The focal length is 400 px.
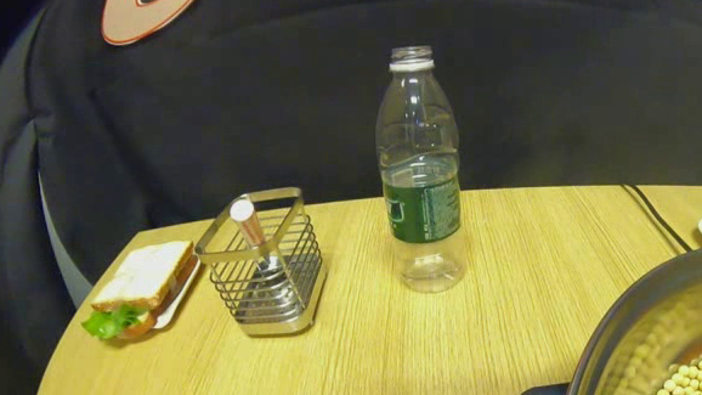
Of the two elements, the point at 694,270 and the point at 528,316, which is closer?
the point at 694,270

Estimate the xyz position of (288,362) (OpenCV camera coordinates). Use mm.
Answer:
(-65, 154, 313)

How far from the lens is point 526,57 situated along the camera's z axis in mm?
438

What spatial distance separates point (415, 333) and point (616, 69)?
1.495ft

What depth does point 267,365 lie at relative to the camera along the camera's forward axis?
31.6 cm

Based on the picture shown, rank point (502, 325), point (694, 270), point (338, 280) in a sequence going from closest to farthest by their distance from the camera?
point (694, 270), point (502, 325), point (338, 280)

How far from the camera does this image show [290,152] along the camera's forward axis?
2.005 feet

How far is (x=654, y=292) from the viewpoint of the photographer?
0.12 metres

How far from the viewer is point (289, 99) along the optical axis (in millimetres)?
569

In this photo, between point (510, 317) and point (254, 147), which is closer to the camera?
point (510, 317)

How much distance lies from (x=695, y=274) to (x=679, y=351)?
0.190 feet

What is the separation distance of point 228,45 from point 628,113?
59.5 centimetres

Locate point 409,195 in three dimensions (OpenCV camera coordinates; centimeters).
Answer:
(4.5, -0.2, 29.6)

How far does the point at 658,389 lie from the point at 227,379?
1.120 ft

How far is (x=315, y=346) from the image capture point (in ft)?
1.06

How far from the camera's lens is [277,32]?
1.719ft

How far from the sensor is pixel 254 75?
1.846ft

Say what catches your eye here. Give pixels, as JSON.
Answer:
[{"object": "plate", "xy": [169, 312]}, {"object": "wire caddy", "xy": [265, 259]}, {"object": "clear bottle", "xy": [419, 174]}]
